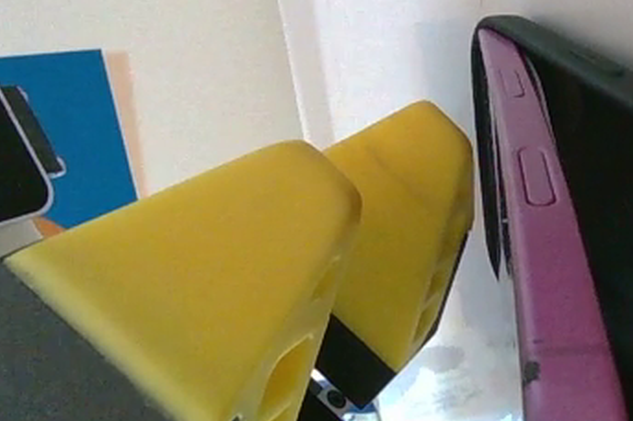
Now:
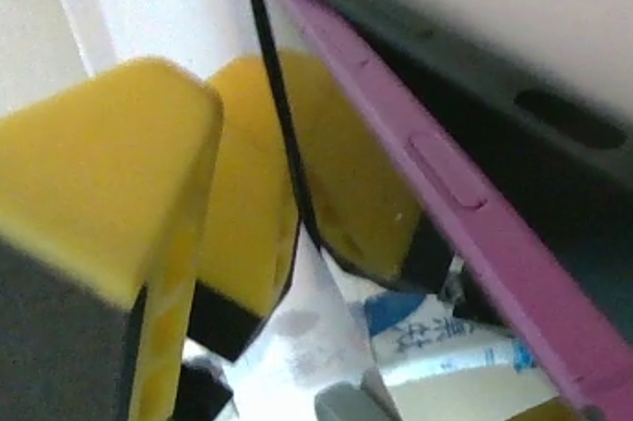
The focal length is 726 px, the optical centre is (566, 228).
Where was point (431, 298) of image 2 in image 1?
out of view
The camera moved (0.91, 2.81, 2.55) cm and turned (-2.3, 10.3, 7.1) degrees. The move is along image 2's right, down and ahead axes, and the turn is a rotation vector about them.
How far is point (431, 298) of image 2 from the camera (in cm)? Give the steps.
Same point in image 1: out of view, so can't triangulate
Depth by eye ≈ 13.4 cm
